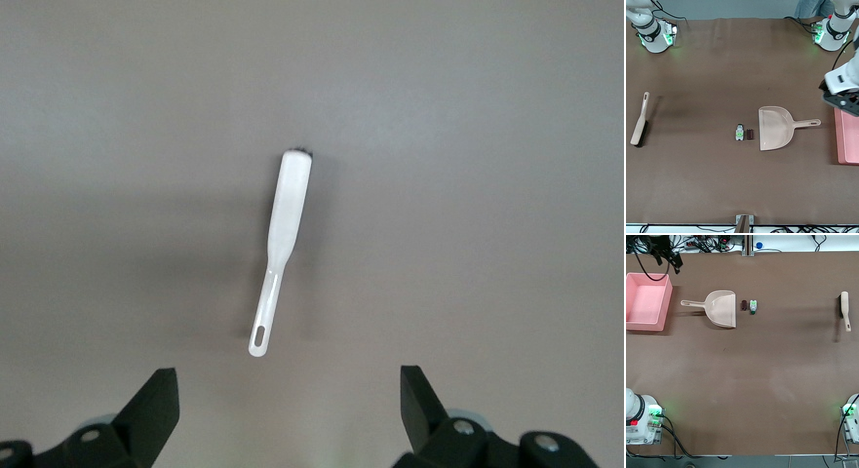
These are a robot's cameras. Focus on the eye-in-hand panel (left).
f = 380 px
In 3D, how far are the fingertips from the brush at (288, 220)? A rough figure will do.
35 cm.

